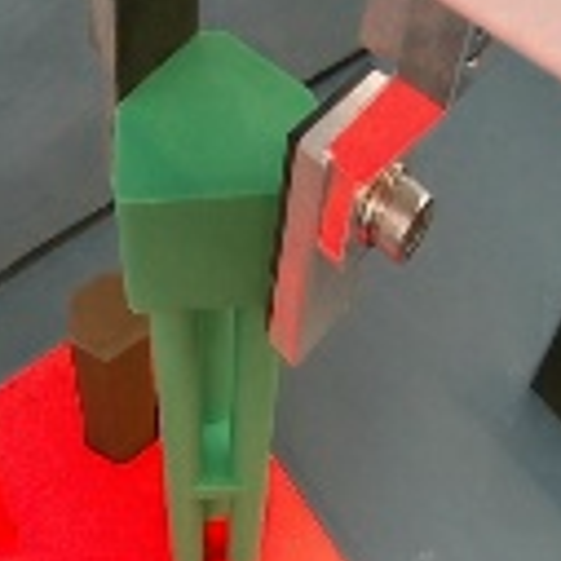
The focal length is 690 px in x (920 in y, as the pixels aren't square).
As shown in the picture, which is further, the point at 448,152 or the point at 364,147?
the point at 448,152

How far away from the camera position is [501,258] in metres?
0.422

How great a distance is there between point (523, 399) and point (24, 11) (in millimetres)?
310

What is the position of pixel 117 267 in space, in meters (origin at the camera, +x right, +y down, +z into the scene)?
(-0.094, -0.006, 0.394)

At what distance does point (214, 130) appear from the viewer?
14.4 centimetres

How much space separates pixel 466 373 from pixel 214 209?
0.266 meters

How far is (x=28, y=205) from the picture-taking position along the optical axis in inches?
15.12

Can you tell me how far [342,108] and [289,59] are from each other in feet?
1.183

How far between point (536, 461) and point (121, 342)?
21.7cm

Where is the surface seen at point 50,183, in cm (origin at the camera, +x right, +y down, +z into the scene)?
(-13.2, -4.3, 39.1)

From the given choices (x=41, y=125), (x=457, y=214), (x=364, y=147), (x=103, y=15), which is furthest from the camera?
(x=457, y=214)

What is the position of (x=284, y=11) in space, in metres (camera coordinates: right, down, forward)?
(0.001, -0.131, 0.471)

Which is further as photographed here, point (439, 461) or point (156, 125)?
point (439, 461)

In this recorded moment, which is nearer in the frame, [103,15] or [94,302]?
[103,15]

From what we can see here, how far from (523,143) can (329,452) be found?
0.736 feet

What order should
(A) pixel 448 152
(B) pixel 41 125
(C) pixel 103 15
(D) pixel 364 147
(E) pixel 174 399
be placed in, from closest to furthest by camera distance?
(D) pixel 364 147
(C) pixel 103 15
(E) pixel 174 399
(B) pixel 41 125
(A) pixel 448 152

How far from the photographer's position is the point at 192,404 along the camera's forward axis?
0.182 m

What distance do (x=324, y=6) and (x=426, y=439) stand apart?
0.795 feet

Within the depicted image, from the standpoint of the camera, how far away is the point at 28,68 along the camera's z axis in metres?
0.382

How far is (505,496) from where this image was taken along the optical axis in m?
0.340

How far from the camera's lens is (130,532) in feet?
0.847

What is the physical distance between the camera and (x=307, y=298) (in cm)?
13.3

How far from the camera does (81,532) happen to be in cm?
25.6
